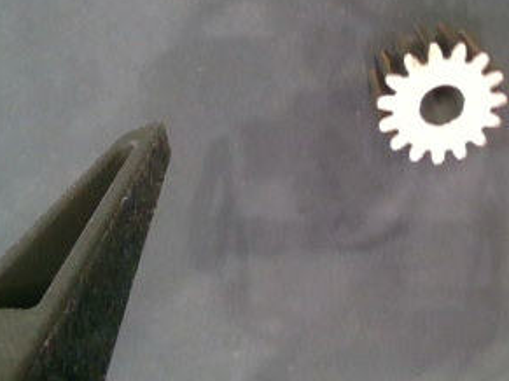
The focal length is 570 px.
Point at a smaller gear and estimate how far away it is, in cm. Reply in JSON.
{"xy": [436, 95], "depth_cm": 19.0}
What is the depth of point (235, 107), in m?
0.20
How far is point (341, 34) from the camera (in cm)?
19.3
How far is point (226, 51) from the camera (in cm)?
19.3
